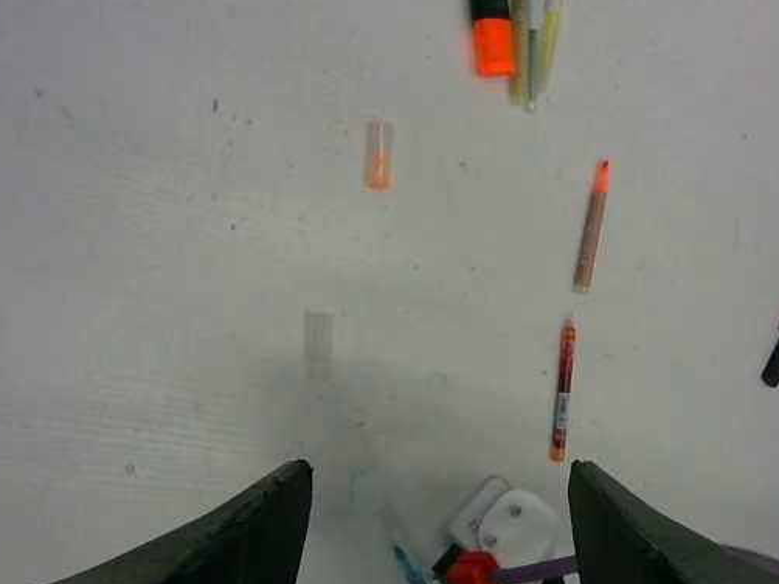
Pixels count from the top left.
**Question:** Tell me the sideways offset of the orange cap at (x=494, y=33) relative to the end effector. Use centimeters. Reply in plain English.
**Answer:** Best guess: 1.9 centimetres to the right.

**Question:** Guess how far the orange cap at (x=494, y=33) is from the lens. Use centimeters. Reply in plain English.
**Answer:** Close to 39.1 centimetres.

